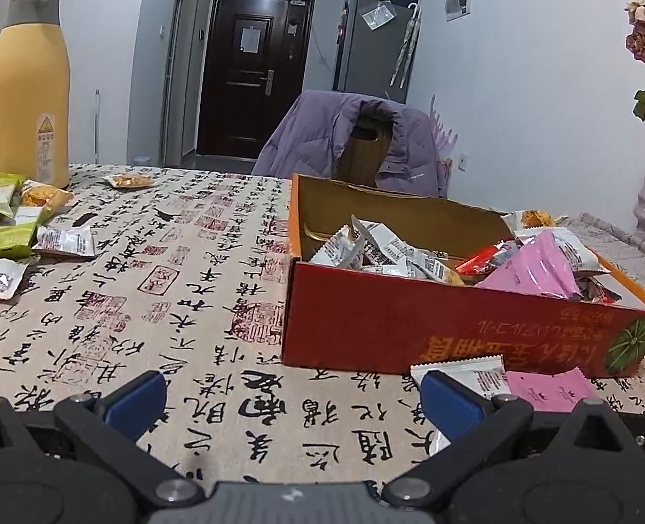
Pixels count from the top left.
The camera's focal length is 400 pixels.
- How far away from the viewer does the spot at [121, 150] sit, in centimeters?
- 243.2 centimeters
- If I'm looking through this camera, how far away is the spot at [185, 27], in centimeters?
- 329.5 centimeters
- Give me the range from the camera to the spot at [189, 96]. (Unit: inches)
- 155.9 inches
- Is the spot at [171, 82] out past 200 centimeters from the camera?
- yes
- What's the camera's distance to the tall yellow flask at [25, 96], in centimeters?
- 37.8 centimeters
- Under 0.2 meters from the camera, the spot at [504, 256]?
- no
